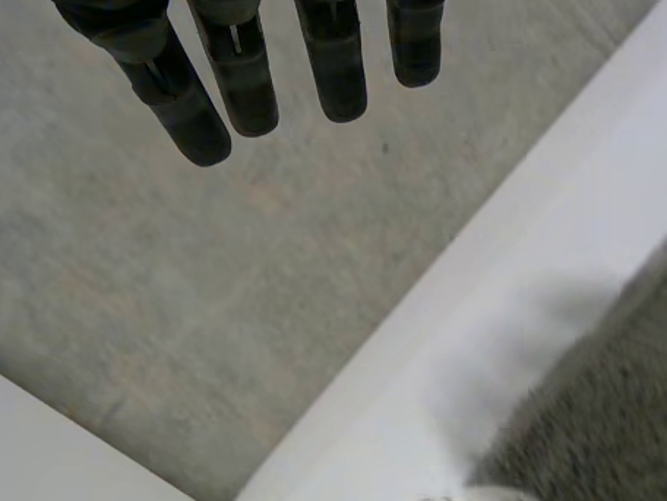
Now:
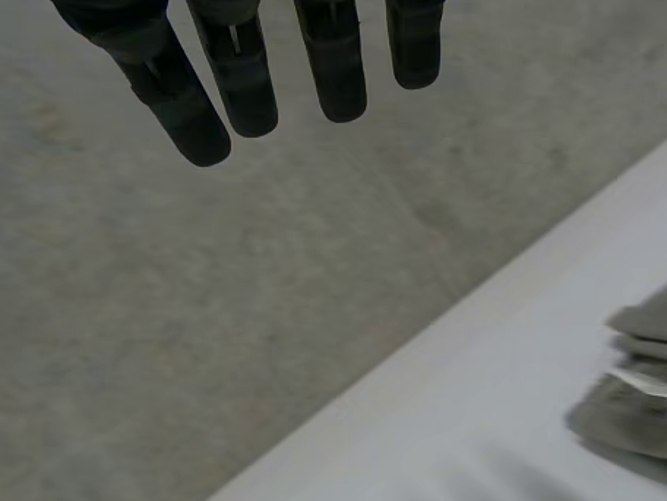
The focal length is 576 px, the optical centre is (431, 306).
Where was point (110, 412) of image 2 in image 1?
[219, 274]
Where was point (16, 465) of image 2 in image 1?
[137, 350]
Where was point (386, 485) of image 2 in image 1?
[629, 225]
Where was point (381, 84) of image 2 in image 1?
out of view
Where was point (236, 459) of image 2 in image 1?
[374, 307]
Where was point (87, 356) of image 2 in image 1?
[176, 211]
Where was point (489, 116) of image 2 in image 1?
out of view
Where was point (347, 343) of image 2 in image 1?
[478, 140]
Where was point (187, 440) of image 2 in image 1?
[314, 293]
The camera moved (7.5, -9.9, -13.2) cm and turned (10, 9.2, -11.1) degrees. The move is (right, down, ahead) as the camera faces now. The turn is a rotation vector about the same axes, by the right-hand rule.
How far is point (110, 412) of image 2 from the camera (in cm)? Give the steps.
In image 1: (219, 274)
Lens distortion: small
Corrected for the turn = (219, 274) rotated by (-10, -9.2, 11.1) degrees = (108, 323)
Shift in y = 323 − 412 = -89 px
Pixels from centre = 323 − 306 = 17 px
Depth = (focal length × move down − pixels from centre × move ahead) ÷ shift = (576 × (-9.9) − 17 × (-13.2)) ÷ (-89) = (-5702.4 − (-224.4)) ÷ (-89) = -5478 ÷ (-89) = 61.6 cm
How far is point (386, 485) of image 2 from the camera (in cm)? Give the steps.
In image 1: (629, 225)
Lens distortion: small
Corrected for the turn = (629, 225) rotated by (-10, -9.2, 11.1) degrees = (532, 356)
Shift in x = 532 − 386 = 146 px
Pixels from centre = 532 − 431 = 101 px
Depth = (focal length × move right − pixels from centre × move ahead) ÷ shift = (576 × 7.5 − 101 × (-13.2)) ÷ 146 = (4320 − (-1333.2)) ÷ 146 = 5653.2 ÷ 146 = 38.7 cm
